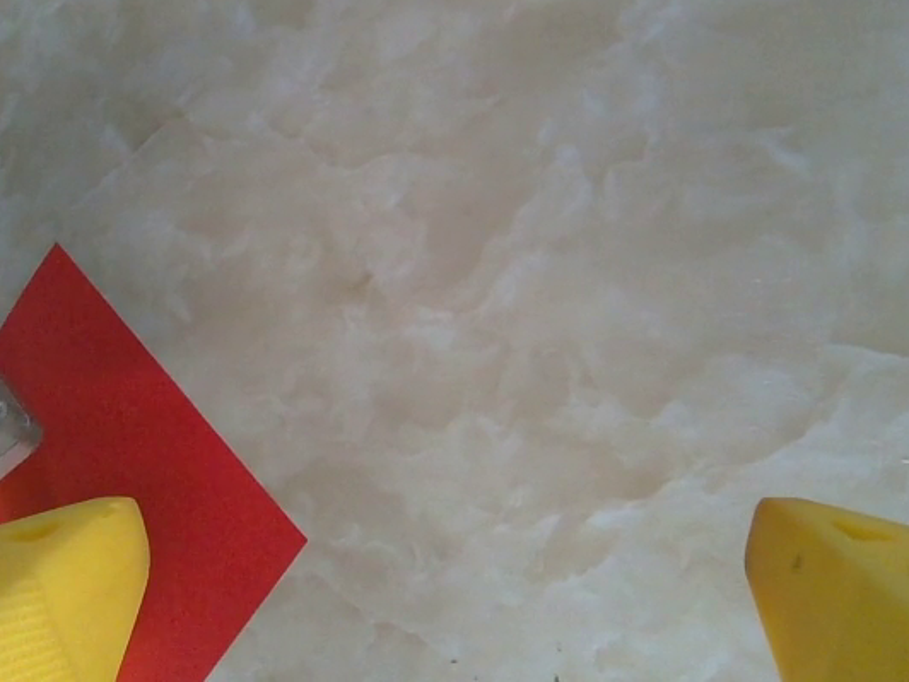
**The red paper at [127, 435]: left or right of the hand? Tell me briefly.**
Easy: left.

**Is the red paper still farther away than 7.3 centimetres along the line the tool tip is pointing? (yes/no)**
yes

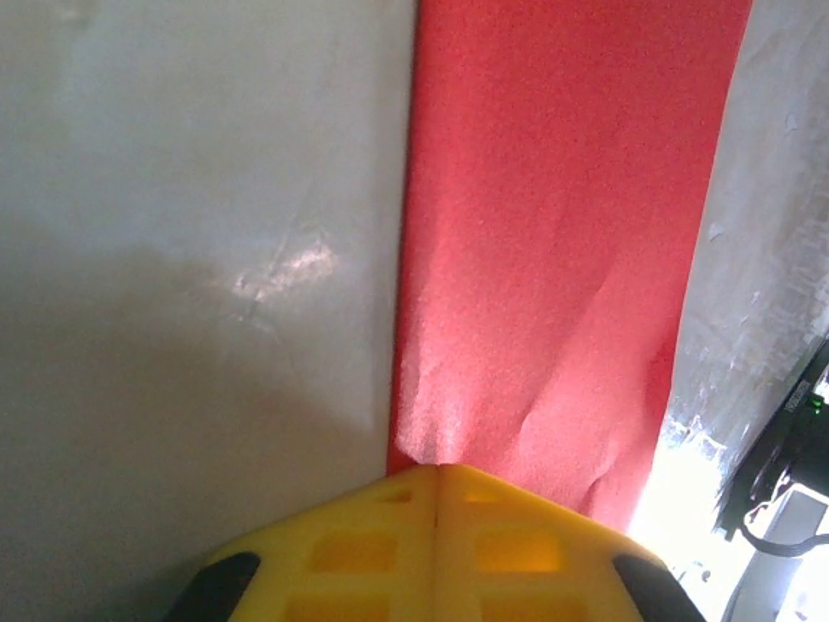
**The red paper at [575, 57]: left or right of the hand? Tell me briefly.**
Easy: right.

**Is the red paper still farther away than 0.9 centimetres along the line the tool tip is pointing? (yes/no)**
yes

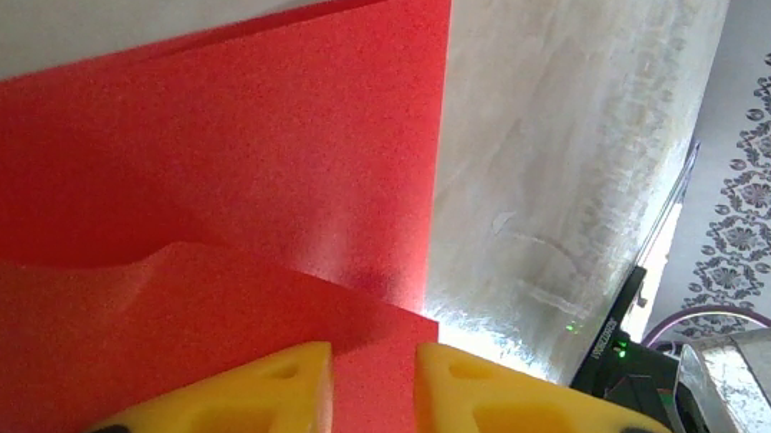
**The red paper at [273, 136]: left or right of the hand? Tell me briefly.**
Easy: left.

